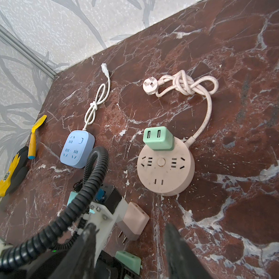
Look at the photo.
**Question:** Are the gripper fingertips closer than 14 inches to the round pink power strip @ (165,169)? (yes/no)
**Answer:** Yes.

**Question:** Are the gripper fingertips closer than 3 inches to the pink adapter @ (133,221)? (yes/no)
**Answer:** No.

